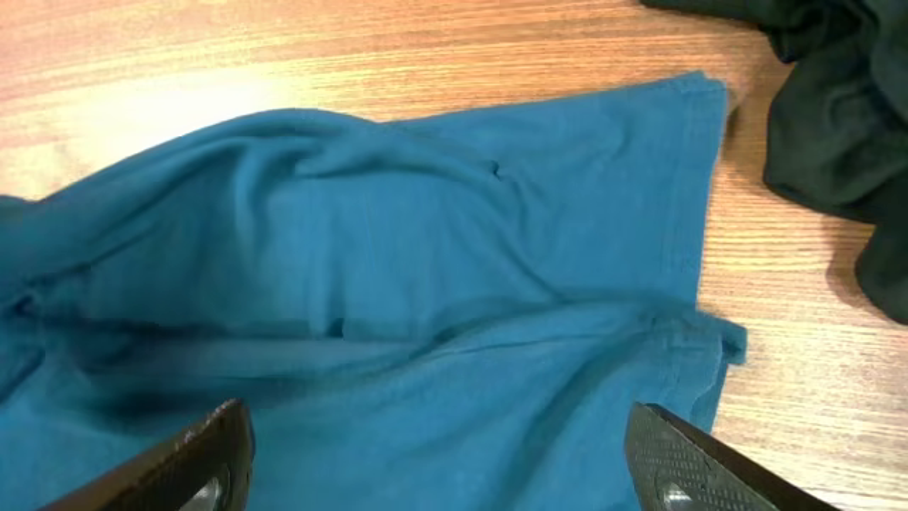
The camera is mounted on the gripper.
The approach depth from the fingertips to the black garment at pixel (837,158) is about 0.165 meters.
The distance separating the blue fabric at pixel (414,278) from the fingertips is 0.202 meters.
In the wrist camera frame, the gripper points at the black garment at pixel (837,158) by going up.
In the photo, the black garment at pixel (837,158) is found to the right of the gripper.
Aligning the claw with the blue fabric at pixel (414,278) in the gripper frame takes 0.023 meters to the left and 0.065 meters down.
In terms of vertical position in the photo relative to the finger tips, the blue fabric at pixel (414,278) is further up.
